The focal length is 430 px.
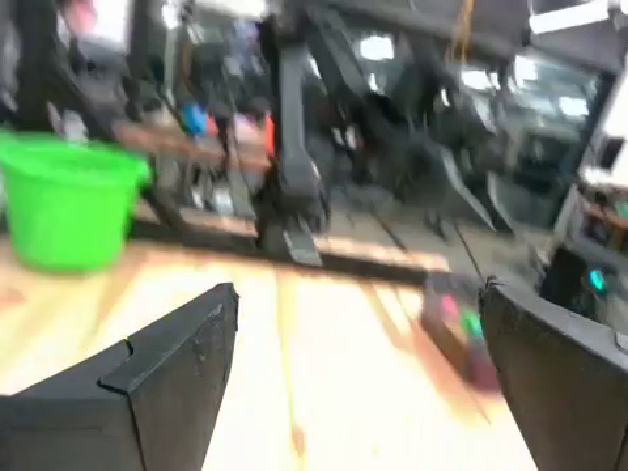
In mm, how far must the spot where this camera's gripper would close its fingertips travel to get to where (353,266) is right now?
629

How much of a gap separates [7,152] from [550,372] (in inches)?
22.85

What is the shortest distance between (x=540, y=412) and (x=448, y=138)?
1.292 ft

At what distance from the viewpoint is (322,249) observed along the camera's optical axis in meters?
0.766

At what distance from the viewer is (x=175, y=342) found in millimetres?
74

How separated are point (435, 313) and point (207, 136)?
1387mm

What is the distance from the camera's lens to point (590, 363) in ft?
0.219

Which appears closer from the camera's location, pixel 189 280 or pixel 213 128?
pixel 189 280

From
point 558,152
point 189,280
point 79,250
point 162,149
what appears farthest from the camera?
point 558,152

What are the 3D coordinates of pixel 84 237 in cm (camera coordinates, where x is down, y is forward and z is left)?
(0.2, 49.5, 26.4)

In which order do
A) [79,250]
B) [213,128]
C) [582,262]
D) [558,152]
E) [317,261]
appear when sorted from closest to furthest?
[79,250], [317,261], [213,128], [582,262], [558,152]

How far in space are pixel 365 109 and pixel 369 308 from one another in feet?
0.938

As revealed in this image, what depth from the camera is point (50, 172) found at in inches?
17.56

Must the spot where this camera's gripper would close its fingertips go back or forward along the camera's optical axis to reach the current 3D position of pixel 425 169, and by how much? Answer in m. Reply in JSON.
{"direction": "forward", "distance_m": 0.282}

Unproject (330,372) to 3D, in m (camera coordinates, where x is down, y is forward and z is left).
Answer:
(0.145, 0.454, -0.018)

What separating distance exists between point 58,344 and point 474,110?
45.8 cm

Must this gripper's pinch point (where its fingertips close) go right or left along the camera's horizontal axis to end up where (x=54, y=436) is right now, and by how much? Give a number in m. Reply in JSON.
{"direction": "left", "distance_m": 0.041}

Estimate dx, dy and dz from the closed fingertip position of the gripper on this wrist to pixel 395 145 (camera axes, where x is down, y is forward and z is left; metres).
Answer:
(-0.100, 0.280, -0.062)

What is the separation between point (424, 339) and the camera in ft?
1.885

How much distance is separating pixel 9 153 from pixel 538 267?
14.365 ft

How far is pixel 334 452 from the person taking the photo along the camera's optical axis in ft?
1.151

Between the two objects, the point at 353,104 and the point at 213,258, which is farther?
the point at 213,258

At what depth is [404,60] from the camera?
1.488 ft

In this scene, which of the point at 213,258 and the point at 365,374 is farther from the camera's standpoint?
the point at 213,258

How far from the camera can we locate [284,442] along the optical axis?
13.70 inches

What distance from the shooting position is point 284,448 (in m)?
0.342

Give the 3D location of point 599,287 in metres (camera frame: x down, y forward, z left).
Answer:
(0.385, 3.087, -2.128)
